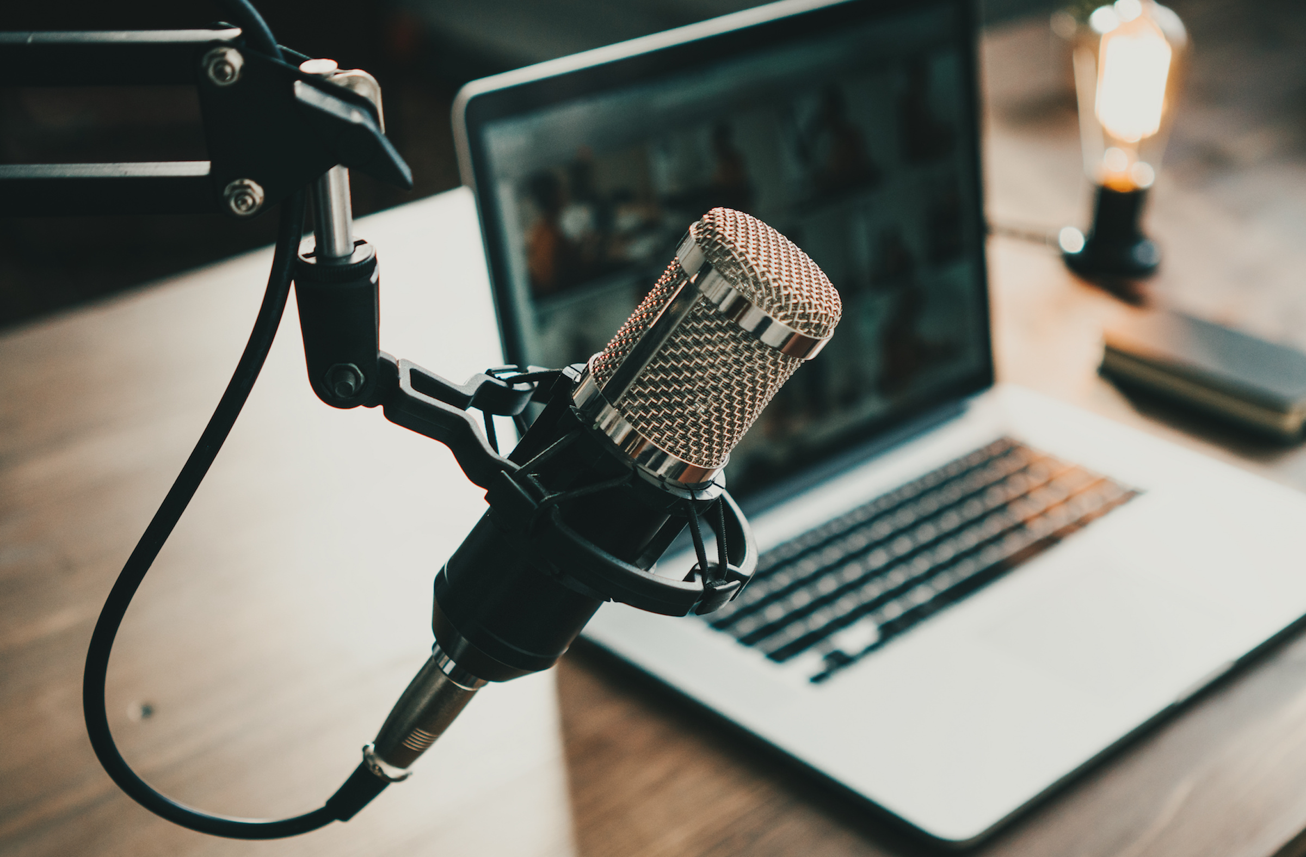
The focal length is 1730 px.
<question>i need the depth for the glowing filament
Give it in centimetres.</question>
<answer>About 111.5 centimetres from the camera.</answer>
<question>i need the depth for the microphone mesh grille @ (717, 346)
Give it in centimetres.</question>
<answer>About 51.8 centimetres from the camera.</answer>
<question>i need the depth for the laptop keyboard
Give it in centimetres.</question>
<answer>About 80.7 centimetres from the camera.</answer>
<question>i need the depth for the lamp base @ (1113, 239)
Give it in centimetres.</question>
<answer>About 108.9 centimetres from the camera.</answer>
